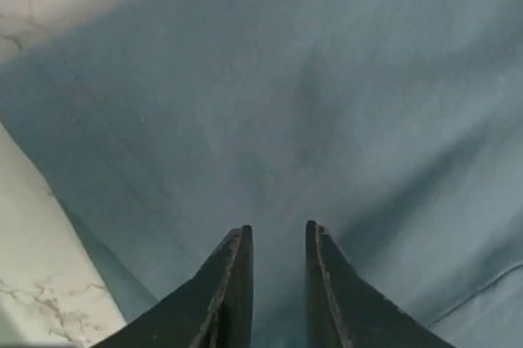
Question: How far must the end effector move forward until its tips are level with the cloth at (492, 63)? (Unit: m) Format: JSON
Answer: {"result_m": 0.075}

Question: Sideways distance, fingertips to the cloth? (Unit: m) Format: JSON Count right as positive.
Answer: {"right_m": 0.072}

